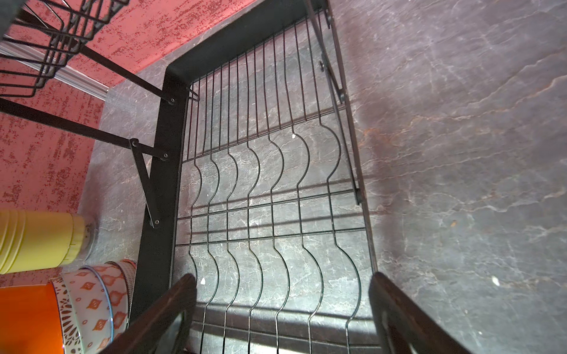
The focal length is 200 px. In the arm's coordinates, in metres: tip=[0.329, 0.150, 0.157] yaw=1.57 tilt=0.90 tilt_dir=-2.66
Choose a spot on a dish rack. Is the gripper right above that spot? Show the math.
Dish rack: pixel (257, 218)
Where the gripper would land: (344, 258)
Error right in the picture ≈ -0.104 m
Error up in the picture ≈ 0.043 m
Picture right, in the arm's axes = (cos(yaw), sin(yaw)) = (cos(1.57), sin(1.57)) = (0.001, 1.000)
Picture up, in the arm's axes = (-sin(yaw), cos(yaw)) = (-1.000, 0.001)
Move = error right * picture right + error up * picture up = -0.104 * (0.001, 1.000) + 0.043 * (-1.000, 0.001) = (-0.043, -0.104) m
Target = tip + move = (0.329, 0.150) + (-0.043, -0.104) = (0.286, 0.046) m
Distance to move = sqrt((-0.043)^2 + (-0.104)^2) = 0.113 m
Lined up (within 0.02 m)? 0.113 >= 0.02, so no
